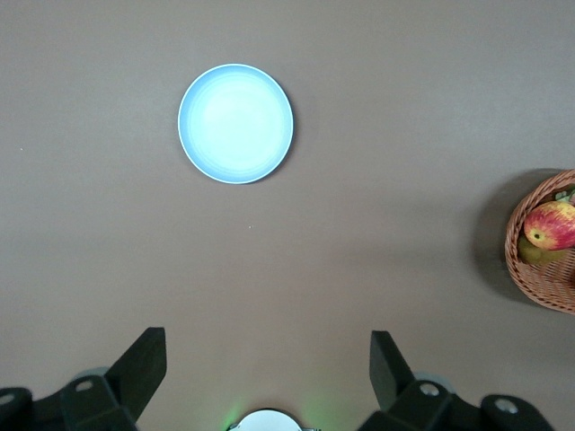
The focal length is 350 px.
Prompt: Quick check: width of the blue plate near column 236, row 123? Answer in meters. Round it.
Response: 0.20 meters

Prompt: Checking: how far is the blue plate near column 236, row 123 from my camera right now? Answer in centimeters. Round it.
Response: 61 centimeters

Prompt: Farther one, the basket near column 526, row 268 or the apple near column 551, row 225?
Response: the basket

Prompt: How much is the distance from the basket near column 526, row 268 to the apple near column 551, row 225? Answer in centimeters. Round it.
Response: 12 centimeters

